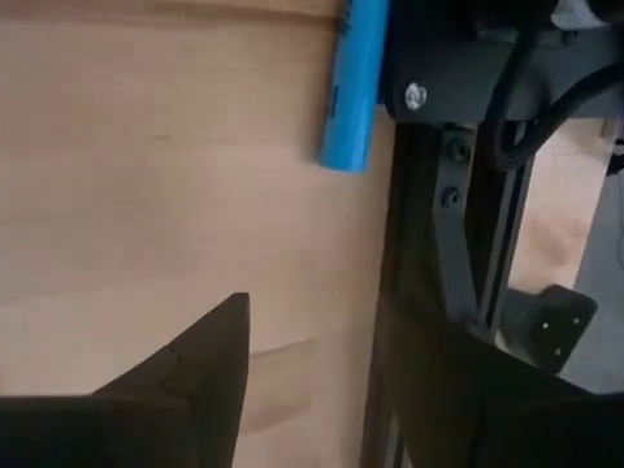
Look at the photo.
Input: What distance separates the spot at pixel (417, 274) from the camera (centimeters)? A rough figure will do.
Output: 19 centimeters
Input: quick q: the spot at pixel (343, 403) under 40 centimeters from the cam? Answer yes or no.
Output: Yes
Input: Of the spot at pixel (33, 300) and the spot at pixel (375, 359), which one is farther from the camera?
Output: The spot at pixel (375, 359)
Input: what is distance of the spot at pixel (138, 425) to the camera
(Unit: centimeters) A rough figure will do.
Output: 4 centimeters
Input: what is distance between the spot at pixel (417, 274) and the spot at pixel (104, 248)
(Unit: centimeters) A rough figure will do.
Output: 13 centimeters
